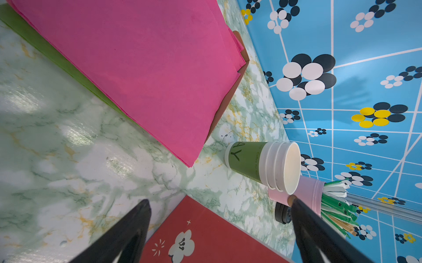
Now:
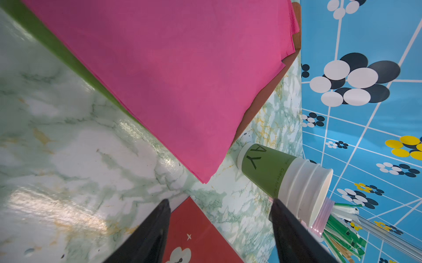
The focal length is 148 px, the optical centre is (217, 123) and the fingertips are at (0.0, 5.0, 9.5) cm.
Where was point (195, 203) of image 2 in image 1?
[192, 199]
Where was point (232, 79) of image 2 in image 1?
[196, 89]
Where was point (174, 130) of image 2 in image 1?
[158, 126]
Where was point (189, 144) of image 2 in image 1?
[171, 136]
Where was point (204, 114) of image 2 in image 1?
[179, 115]
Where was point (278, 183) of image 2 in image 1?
[257, 164]
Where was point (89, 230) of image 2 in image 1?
[106, 225]
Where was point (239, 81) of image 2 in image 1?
[203, 90]
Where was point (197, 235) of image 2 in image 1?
[195, 218]
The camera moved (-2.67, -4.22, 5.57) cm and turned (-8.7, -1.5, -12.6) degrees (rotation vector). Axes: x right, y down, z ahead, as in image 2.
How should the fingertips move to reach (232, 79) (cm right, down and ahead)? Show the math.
Match in image 1: (196, 89)
Lens distortion: small
With the camera's turn undone = (196, 89) rotated by (8.7, 1.5, 12.6) degrees = (210, 61)
Parallax in x = 210 − 232 = -22 px
Pixels from centre = 210 − 217 = -7 px
Depth = (focal length × move right − pixels from centre × move ahead) / parallax = (148 × (-2.67) − (-7) × 5.57) / (-22) = (-395.16 − (-38.99)) / (-22) = -356.17 / (-22) = 16.2 cm
Right of the camera ≈ 1.6 cm
Down from the camera ≈ -4.5 cm
From the fingertips = (right, down, depth) − fingertips = (1.6, -4.5, 16.2) − (0.0, 5.0, 9.5) = (1.6, -9.5, 6.7) cm
If I closed now, would that point be between the fingertips? no
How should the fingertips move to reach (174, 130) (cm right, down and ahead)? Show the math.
Match in image 1: (158, 126)
Lens distortion: small
With the camera's turn undone = (158, 126) rotated by (8.7, 1.5, 12.6) degrees = (165, 91)
Parallax in y = 91 − 130 = -39 px
Pixels from centre = 91 − 123 = -32 px
Depth = (focal length × move down − pixels from centre × move ahead) / parallax = (148 × (-4.22) − (-32) × 5.57) / (-39) = (-624.56 − (-178.24)) / (-39) = -446.32 / (-39) = 11.4 cm
Right of the camera = (x − centre x) × depth / focal length = (174 − 217) × 11.4 / 148 = -3.3 cm
Down from the camera = (y − centre y) × depth / focal length = (130 − 123) × 11.4 / 148 = 0.5 cm
From the fingertips = (right, down, depth) − fingertips = (-3.3, 0.5, 11.4) − (0.0, 5.0, 9.5) = (-3.3, -4.5, 1.9) cm
If I closed now, would that point be between the fingertips? no
